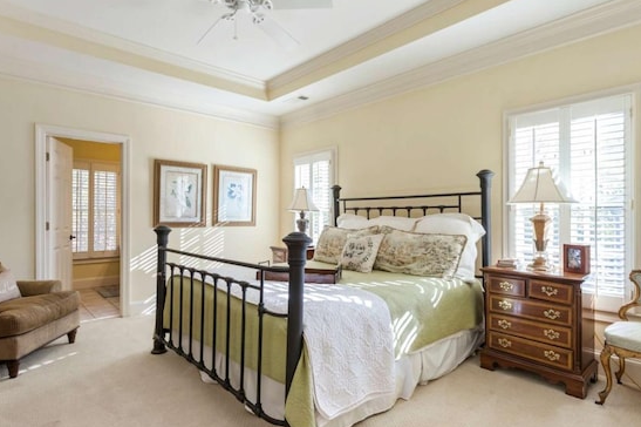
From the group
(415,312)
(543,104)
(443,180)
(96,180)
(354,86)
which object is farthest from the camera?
(96,180)

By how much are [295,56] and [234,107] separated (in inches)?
58.2

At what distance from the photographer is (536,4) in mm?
2598

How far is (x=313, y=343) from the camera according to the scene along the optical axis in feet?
5.77

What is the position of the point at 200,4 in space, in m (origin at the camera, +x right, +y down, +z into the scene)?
(-0.95, -1.67, 3.00)

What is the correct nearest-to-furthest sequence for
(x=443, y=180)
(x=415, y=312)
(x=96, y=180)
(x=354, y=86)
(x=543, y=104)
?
(x=415, y=312), (x=543, y=104), (x=443, y=180), (x=354, y=86), (x=96, y=180)

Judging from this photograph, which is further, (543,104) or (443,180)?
(443,180)

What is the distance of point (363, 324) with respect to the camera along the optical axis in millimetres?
2008

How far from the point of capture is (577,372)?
2346 millimetres

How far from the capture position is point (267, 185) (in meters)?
5.65

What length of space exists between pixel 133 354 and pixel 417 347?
238 centimetres

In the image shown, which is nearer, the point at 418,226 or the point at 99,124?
the point at 418,226

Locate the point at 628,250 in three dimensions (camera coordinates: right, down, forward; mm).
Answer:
(2188, 263, 2533)

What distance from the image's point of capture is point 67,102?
13.1ft

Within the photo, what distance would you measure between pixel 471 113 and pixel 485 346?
2.09 meters

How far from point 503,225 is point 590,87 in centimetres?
123

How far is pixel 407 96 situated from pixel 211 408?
3438 millimetres

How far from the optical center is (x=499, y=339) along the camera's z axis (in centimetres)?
271

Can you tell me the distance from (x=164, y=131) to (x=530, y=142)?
406 cm

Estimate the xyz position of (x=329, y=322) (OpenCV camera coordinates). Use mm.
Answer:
(51, 559, 1871)

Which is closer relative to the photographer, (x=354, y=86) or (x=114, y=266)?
(x=354, y=86)

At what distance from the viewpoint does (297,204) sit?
178 inches

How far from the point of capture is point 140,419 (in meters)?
2.10
